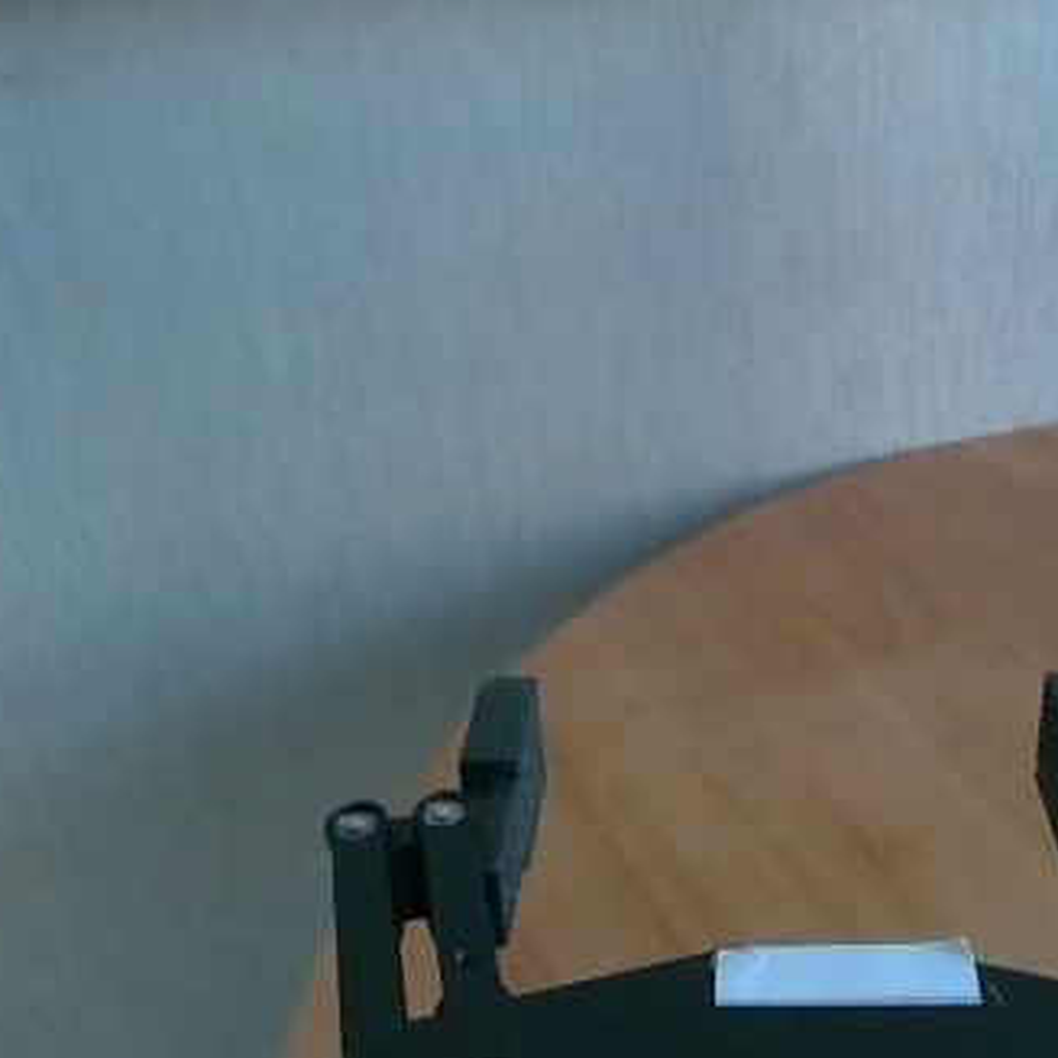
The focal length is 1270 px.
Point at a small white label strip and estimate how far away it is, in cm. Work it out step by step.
Location: (917, 972)
Edges: (716, 972), (975, 972)
Size in the image = 975 − 716 = 259 px
Actual size ≈ 2.2 cm
Distance from the camera = focal length × actual size / size in the image = 1270 × 2.2 / 259 = 10.8 cm
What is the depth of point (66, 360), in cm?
46.0
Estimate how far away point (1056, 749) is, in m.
0.165
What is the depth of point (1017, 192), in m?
0.525
